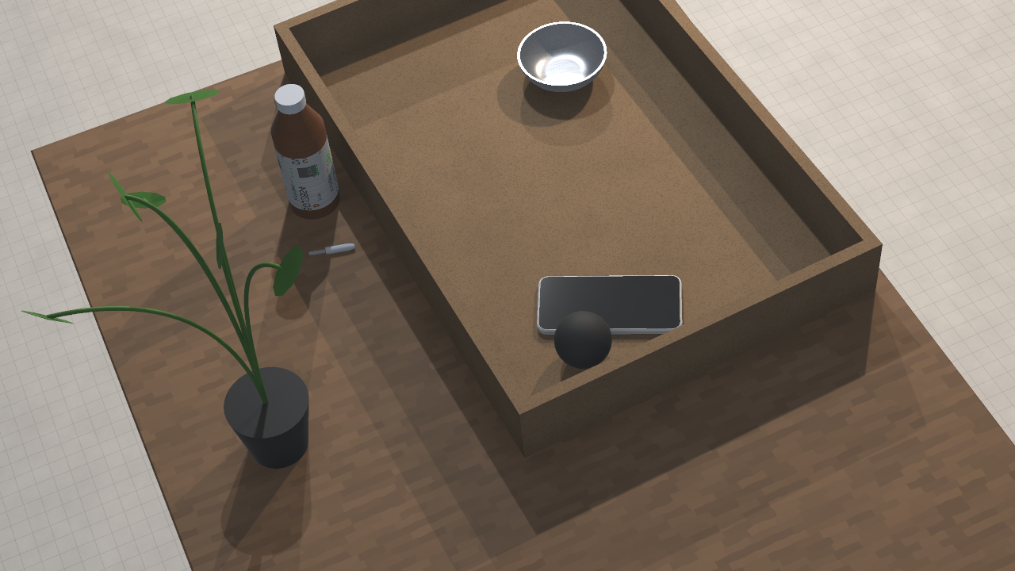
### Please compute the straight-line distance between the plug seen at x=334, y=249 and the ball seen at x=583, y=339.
about 1.0 ft

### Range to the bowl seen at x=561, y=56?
about 6.6 ft

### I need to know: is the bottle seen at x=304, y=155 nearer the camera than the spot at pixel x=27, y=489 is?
yes

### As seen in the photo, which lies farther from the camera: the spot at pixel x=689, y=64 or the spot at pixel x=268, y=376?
the spot at pixel x=689, y=64

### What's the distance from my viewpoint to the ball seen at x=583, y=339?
about 5.6 ft

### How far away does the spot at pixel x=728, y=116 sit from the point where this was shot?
about 6.3 ft

